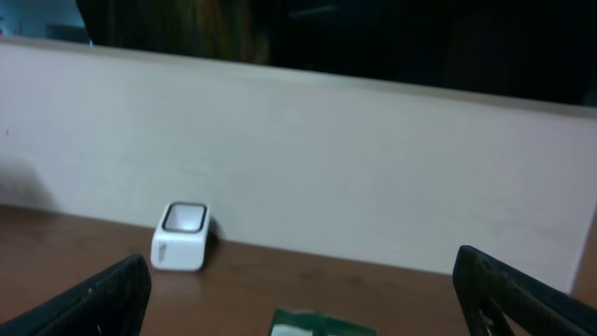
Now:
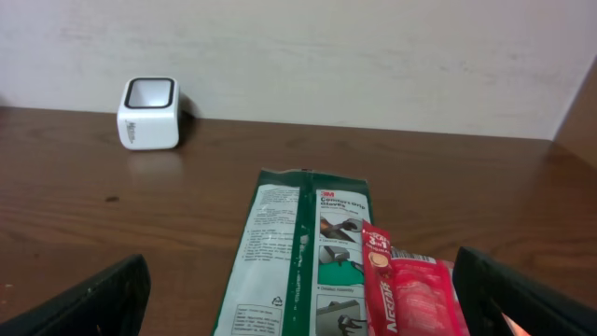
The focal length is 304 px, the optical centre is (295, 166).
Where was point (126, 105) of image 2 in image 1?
[163, 226]
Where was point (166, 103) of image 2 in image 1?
[197, 227]
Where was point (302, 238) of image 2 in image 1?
out of view
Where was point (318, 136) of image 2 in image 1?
[331, 269]
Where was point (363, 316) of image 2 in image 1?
out of view
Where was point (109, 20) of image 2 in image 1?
[165, 152]
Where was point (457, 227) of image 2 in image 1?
out of view
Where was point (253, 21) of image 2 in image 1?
[282, 164]
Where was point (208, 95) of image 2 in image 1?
[234, 220]
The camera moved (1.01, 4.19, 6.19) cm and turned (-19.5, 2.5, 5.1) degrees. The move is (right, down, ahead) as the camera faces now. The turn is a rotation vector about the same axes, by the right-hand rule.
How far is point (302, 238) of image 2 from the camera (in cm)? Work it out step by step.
Match in image 1: out of view, so can't triangulate
Depth by eye ≈ 28.5 cm
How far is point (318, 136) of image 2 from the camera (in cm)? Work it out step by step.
Match in image 1: (331, 269)
Lens distortion: small
With the camera's turn undone = (331, 269) rotated by (19.5, -2.5, -5.1) degrees = (320, 159)
Parallax in y = 159 − 136 = 23 px
Pixels from centre = 159 − 166 = -7 px
Depth = (focal length × move down − pixels from centre × move ahead) ÷ parallax = (304 × 4.19 − (-7) × 6.19) ÷ 23 = (1273.76 − (-43.33)) ÷ 23 = 1317.09 ÷ 23 = 57.3 cm
